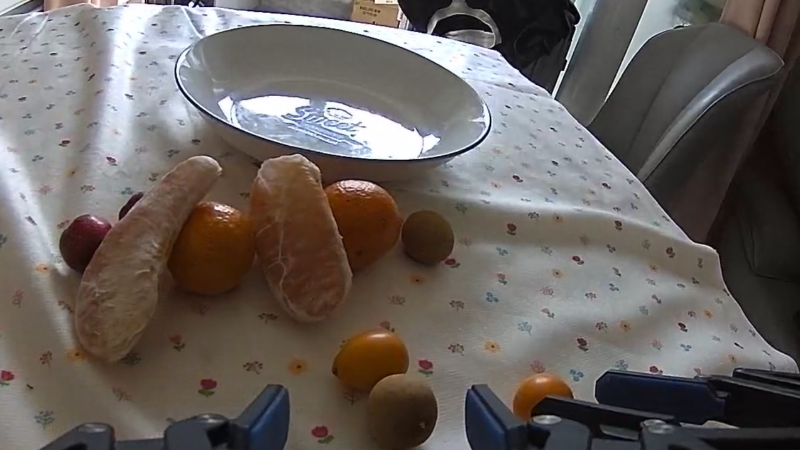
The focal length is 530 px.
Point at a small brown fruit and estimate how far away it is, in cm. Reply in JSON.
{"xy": [400, 404], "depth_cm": 17.6}
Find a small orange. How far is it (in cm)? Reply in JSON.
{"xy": [368, 218], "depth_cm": 23.0}
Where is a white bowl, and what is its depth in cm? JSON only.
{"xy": [364, 106], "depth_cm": 37.2}
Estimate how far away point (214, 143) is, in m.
0.302
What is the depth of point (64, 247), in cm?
19.6
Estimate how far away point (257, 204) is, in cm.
22.2
